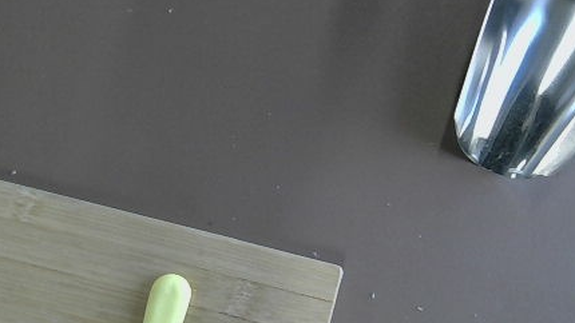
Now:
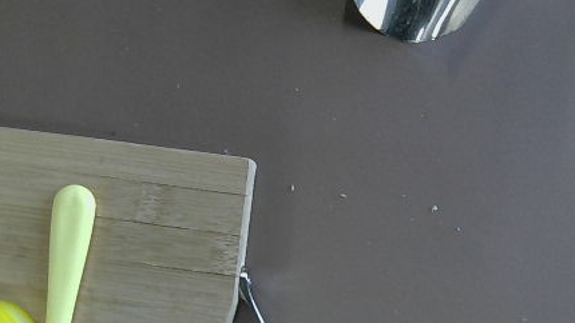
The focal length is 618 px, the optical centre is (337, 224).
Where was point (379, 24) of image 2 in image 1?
[475, 154]
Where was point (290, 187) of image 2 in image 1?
[371, 295]
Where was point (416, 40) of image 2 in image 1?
[505, 175]
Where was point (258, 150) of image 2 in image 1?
[345, 256]
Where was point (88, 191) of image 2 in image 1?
[186, 282]
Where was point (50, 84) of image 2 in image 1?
[155, 169]
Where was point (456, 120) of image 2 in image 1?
[533, 252]
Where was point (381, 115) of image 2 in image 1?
[464, 238]
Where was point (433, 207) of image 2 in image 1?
out of view
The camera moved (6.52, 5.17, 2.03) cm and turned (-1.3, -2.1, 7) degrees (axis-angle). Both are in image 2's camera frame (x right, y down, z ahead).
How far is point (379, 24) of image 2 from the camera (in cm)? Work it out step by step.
Match in image 1: (475, 154)
Lens distortion: small
Corrected for the turn = (475, 154) rotated by (1.3, 2.1, -7) degrees = (489, 121)
Shift in x = 489 − 379 = 110 px
Pixels from centre = 489 − 337 = 152 px
Depth = (focal length × move right − pixels from centre × move ahead) / shift = (618 × 6.52 − 152 × 2.03) / 110 = (4029.36 − 308.56) / 110 = 3720.8 / 110 = 33.8 cm
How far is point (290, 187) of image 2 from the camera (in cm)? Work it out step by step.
Match in image 1: (371, 295)
Lens distortion: small
Corrected for the turn = (371, 295) rotated by (1.3, 2.1, -7) degrees = (401, 275)
Shift in x = 401 − 290 = 111 px
Pixels from centre = 401 − 337 = 64 px
Depth = (focal length × move right − pixels from centre × move ahead) / shift = (618 × 6.52 − 64 × 2.03) / 111 = (4029.36 − 129.92) / 111 = 3899.44 / 111 = 35.1 cm
